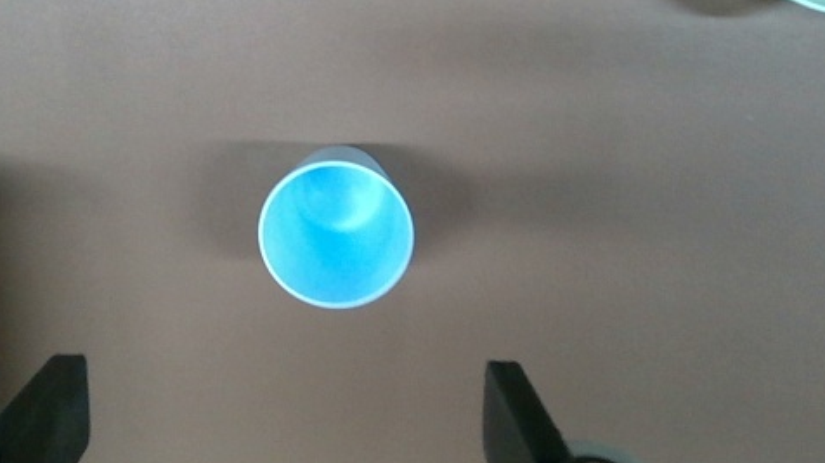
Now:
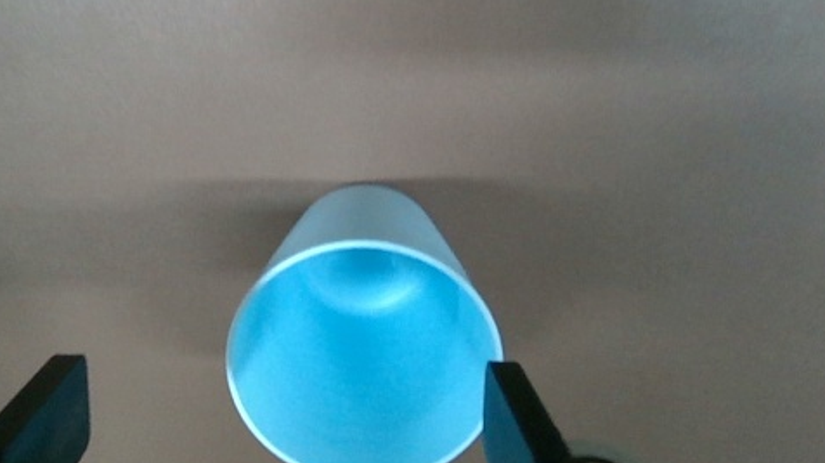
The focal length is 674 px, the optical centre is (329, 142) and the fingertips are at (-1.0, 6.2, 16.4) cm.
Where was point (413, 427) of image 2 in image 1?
[364, 280]
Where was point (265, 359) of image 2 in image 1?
[277, 240]
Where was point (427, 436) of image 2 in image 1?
[371, 283]
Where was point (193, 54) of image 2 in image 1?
[236, 60]
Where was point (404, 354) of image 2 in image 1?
[360, 250]
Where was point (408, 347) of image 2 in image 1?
[362, 246]
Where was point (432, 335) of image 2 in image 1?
[376, 240]
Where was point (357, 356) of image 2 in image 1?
[332, 251]
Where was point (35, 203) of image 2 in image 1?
[126, 152]
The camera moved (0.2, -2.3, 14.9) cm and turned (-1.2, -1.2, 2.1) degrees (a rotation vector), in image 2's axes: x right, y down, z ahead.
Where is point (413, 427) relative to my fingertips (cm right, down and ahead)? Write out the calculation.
In image 1: (364, 280)
Lens distortion: small
Without the rotation = (364, 280) rotated by (1.2, 1.2, -2.1) degrees = (383, 264)
Shift in y = 264 - 427 = -163 px
Pixels from centre = 264 - 142 = 122 px
Depth = (focal length * move down - pixels from centre * move ahead) / shift = (674 * (-2.3) - 122 * 14.9) / (-163) = (-1550.2 - 1817.8) / (-163) = -3368 / (-163) = 20.7 cm
Right of the camera = (x - centre x) * depth / focal length = (413 - 329) * 20.7 / 674 = 2.6 cm
Down from the camera = (y - centre y) * depth / focal length = (427 - 142) * 20.7 / 674 = 8.8 cm
Offset = (right, down, depth) - fingertips = (2.6, 8.8, 20.7) - (-1.0, 6.2, 16.4) = (3.6, 2.6, 4.3) cm
Would closing now pinch that exact spot? no
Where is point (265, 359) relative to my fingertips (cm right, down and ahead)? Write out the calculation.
In image 1: (277, 240)
Lens distortion: small
Without the rotation = (277, 240) rotated by (1.2, 1.2, -2.1) degrees = (295, 227)
Shift in y = 227 - 359 = -132 px
Pixels from centre = 227 - 142 = 85 px
Depth = (focal length * move down - pixels from centre * move ahead) / shift = (674 * (-2.3) - 85 * 14.9) / (-132) = (-1550.2 - 1266.5) / (-132) = -2816.7 / (-132) = 21.3 cm
Right of the camera = (x - centre x) * depth / focal length = (265 - 329) * 21.3 / 674 = -2.0 cm
Down from the camera = (y - centre y) * depth / focal length = (359 - 142) * 21.3 / 674 = 6.9 cm
Offset = (right, down, depth) - fingertips = (-2.0, 6.9, 21.3) - (-1.0, 6.2, 16.4) = (-1.0, 0.7, 4.9) cm
Would closing now pinch that exact spot? no
